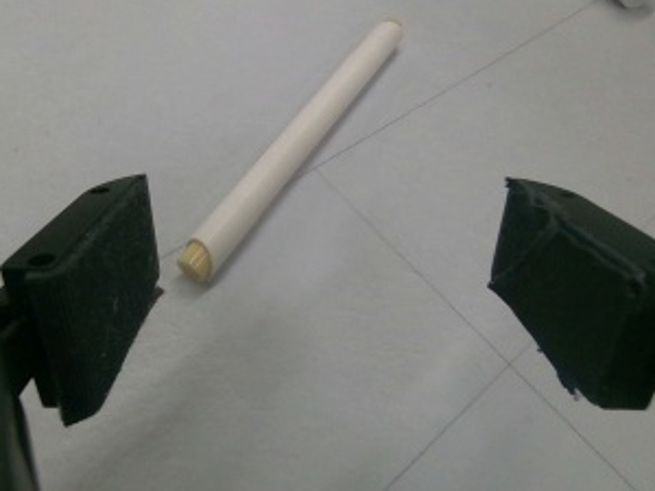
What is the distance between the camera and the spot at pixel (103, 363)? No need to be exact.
Roughly 8 centimeters.
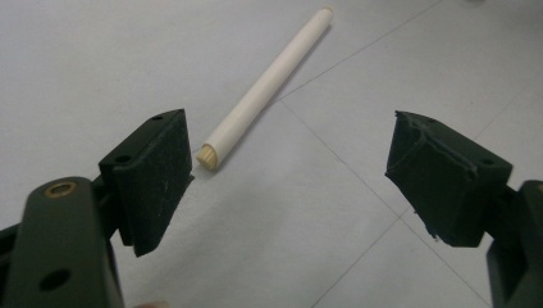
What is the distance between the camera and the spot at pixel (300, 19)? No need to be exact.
Roughly 21 centimeters.
